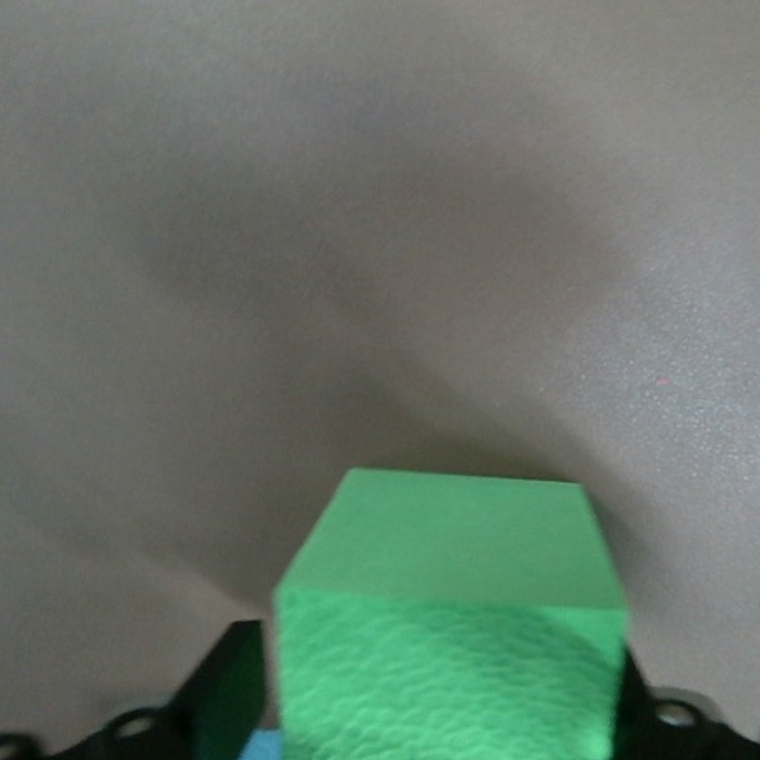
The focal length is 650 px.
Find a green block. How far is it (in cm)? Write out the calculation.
Pixel: (453, 610)
Opposite edges: (279, 635), (623, 635)
Span in pixels = 623 − 279 = 344 px
Real span ≈ 5.6 cm
Depth = focal length × real span / span in pixels = 650 × 5.6 / 344 = 10.6 cm
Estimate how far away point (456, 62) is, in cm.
14.2
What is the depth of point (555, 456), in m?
0.16
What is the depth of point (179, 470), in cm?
16.7
